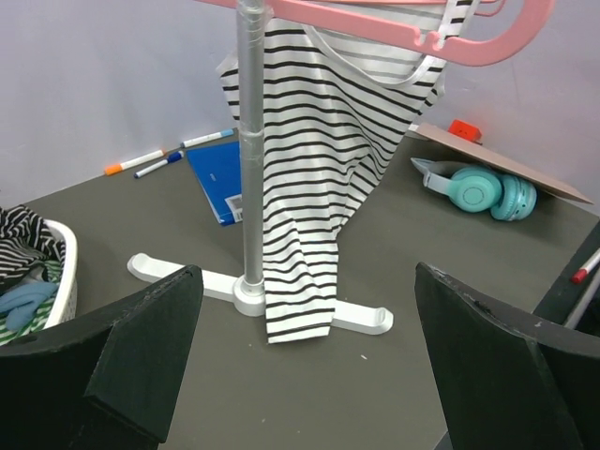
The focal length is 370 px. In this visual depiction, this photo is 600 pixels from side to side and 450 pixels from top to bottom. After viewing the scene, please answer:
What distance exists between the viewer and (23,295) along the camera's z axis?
380 millimetres

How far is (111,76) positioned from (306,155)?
1.298 ft

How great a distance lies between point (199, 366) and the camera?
436 millimetres

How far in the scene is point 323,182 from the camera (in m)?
0.528

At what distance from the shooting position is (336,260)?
0.547m

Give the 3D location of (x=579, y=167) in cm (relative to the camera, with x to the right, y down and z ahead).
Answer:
(55.4, -11.7, 72.9)

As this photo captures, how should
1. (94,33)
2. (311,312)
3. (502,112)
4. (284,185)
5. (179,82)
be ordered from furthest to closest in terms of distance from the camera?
1. (502,112)
2. (179,82)
3. (94,33)
4. (284,185)
5. (311,312)

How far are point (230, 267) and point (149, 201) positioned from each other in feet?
0.734

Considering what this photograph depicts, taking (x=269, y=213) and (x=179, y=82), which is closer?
(x=269, y=213)

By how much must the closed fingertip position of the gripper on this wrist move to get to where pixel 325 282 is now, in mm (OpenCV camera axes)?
(28, 59, 356)

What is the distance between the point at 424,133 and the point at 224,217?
394mm

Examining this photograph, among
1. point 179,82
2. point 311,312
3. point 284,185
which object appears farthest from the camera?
point 179,82

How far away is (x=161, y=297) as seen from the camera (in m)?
0.109

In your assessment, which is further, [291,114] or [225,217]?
[225,217]

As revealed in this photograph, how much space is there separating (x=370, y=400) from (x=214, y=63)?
2.237 ft

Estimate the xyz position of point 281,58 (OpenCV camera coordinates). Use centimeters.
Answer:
(-2.7, -19.5, 42.7)

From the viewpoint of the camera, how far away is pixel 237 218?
0.623 metres

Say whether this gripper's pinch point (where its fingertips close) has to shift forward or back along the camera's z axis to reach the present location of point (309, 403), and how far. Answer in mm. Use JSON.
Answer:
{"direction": "forward", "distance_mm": 263}

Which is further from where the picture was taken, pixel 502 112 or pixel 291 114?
pixel 502 112

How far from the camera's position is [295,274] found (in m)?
0.496

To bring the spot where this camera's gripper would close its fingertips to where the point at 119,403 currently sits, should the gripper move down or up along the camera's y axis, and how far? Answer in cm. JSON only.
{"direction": "down", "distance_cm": 2.3}

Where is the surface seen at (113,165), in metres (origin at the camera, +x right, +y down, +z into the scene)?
(-0.373, -0.117, 0.710)

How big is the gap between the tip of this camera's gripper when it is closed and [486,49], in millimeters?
190

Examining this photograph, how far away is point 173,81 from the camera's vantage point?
70.9 centimetres

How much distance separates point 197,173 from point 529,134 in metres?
0.695

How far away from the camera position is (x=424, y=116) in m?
0.938

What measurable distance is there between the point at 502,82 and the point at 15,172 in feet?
3.076
